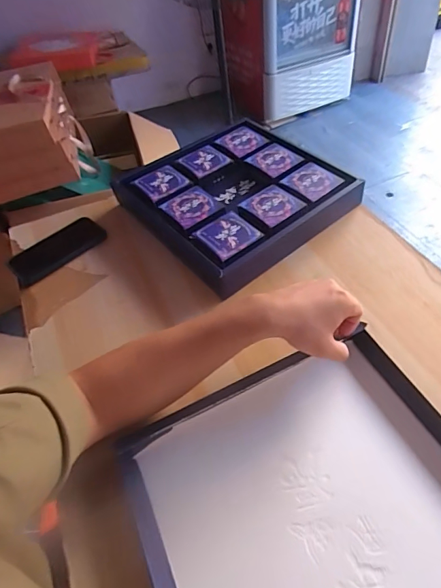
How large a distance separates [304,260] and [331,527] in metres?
0.382

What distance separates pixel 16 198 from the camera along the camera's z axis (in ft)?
4.304

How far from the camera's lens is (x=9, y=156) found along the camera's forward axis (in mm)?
1160

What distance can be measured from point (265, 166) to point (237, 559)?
0.623 metres

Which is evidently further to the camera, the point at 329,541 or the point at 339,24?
the point at 339,24

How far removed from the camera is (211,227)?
70.2cm

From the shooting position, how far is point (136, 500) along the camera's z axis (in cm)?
49.6

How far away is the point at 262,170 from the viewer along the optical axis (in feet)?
2.634

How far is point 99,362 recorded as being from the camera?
0.504 meters

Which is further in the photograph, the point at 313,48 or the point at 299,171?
the point at 313,48

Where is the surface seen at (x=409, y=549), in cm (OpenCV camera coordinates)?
(18.7, 24.6, 43.7)

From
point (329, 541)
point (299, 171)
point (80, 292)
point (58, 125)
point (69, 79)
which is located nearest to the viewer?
point (329, 541)

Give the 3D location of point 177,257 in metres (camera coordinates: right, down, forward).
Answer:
(-0.072, -0.067, 0.729)

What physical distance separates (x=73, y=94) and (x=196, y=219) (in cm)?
167.6

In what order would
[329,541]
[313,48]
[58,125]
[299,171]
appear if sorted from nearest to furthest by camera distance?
[329,541], [299,171], [58,125], [313,48]

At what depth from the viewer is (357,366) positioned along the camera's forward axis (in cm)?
55.6

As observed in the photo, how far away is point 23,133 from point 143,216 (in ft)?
1.868

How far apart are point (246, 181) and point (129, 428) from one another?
0.504m

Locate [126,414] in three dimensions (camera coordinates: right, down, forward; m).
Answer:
(-0.099, 0.126, 0.490)

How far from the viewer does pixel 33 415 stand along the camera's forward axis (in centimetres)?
41.8

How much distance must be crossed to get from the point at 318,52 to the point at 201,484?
2576mm

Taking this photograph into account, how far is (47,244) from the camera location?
770 millimetres

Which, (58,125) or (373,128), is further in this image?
(373,128)
